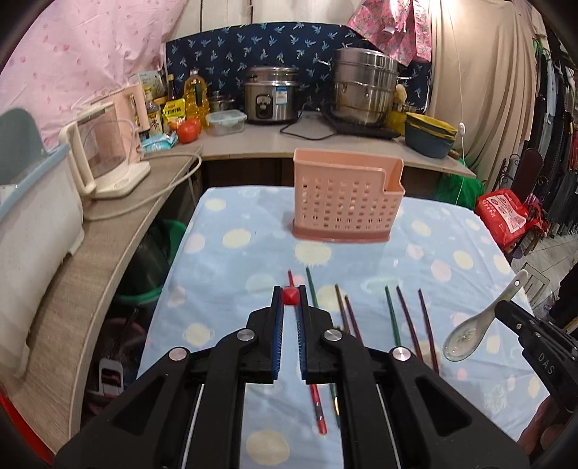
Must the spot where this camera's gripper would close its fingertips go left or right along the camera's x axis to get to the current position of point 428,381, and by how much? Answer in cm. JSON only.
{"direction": "right", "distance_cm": 4.0}

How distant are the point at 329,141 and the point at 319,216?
48.5 centimetres

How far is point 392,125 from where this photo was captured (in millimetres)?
899

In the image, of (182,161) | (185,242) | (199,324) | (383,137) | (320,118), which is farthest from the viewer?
(320,118)

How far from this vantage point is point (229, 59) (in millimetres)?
860

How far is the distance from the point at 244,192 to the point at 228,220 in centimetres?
11.0

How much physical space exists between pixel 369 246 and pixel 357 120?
63.8 centimetres

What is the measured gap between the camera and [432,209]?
1.607 feet

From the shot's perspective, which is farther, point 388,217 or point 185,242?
point 185,242

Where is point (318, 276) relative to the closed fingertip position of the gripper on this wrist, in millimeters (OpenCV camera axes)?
(44, 32, 207)

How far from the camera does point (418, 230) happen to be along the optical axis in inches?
16.69

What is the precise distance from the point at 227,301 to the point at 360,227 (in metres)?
0.25

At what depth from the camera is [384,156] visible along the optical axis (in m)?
0.35

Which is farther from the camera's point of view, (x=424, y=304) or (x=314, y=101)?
(x=314, y=101)

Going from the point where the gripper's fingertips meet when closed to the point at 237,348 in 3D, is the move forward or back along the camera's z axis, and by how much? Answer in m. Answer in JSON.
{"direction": "back", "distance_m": 0.064}

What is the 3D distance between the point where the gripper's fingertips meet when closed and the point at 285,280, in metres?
0.20

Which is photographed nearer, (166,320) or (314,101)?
(166,320)

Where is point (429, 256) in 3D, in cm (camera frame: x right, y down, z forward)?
(26.8, 4.4, 36.5)

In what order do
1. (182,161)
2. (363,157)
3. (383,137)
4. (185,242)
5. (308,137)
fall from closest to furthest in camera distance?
1. (363,157)
2. (185,242)
3. (182,161)
4. (308,137)
5. (383,137)

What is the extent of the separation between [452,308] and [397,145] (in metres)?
0.72

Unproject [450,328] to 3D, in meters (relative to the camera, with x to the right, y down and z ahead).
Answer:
(0.246, 0.145, 0.252)

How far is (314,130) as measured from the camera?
2.720 feet

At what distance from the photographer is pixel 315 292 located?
0.32 m

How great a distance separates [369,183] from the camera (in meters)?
0.32

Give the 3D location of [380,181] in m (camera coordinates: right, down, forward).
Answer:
(0.139, -0.081, 0.316)

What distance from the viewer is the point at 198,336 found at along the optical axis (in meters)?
0.26

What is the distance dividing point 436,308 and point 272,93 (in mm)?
886
